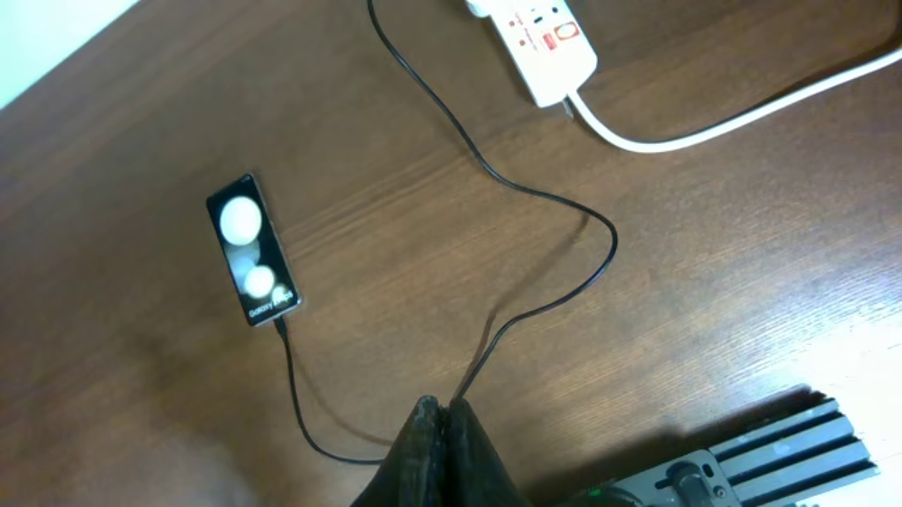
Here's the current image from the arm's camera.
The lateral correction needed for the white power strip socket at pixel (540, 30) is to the right.
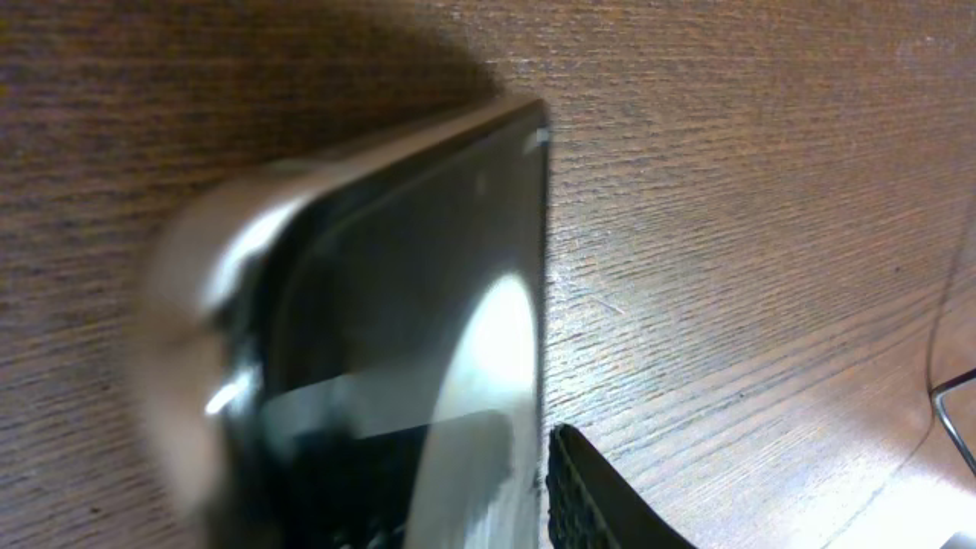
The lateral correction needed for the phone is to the left.
